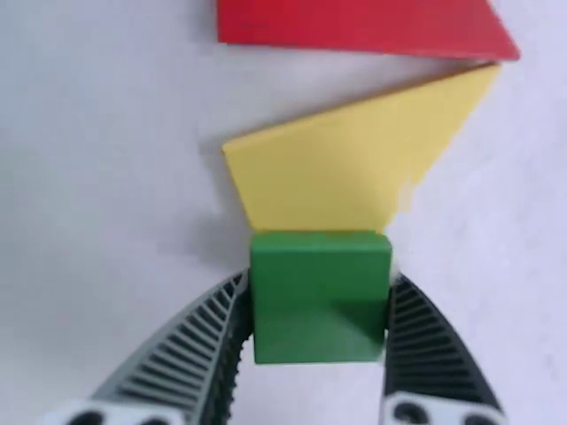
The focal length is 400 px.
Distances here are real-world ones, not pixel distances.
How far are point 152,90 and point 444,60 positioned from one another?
0.071 metres

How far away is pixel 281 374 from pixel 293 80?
99mm

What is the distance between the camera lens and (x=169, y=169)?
108 millimetres

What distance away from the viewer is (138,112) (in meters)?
0.102

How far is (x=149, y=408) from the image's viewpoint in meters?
0.076

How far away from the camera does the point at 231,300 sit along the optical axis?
0.353 feet

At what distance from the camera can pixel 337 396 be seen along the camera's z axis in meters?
0.145

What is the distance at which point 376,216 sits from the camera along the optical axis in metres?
0.108

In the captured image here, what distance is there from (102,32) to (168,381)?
0.264 feet

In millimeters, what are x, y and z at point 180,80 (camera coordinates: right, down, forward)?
(-25, -32, 98)

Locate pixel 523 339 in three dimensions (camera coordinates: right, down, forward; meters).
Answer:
(0.079, 0.042, 0.132)

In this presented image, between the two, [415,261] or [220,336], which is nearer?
[220,336]

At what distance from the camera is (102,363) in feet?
0.458

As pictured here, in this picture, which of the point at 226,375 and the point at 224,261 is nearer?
the point at 226,375

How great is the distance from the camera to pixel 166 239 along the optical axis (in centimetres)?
11.8

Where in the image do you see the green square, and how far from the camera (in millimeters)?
[319,309], 105 millimeters

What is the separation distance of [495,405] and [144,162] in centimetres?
9.8
